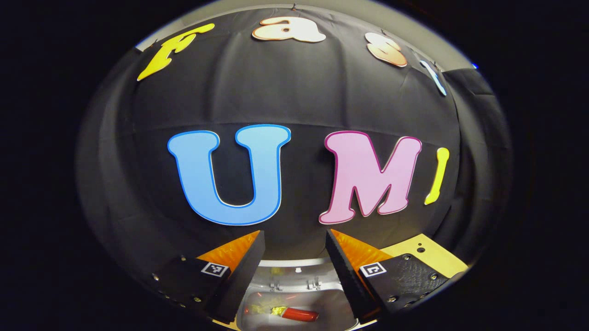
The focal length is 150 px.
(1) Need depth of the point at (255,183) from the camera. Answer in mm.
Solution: 362 millimetres, roughly.
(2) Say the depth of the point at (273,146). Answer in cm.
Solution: About 34.5 centimetres.
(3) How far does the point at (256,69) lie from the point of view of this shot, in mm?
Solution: That's 292 millimetres.
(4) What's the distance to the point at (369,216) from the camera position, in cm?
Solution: About 43.6 centimetres.
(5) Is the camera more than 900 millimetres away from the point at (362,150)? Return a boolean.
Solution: false
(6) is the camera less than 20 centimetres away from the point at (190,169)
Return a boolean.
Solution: false
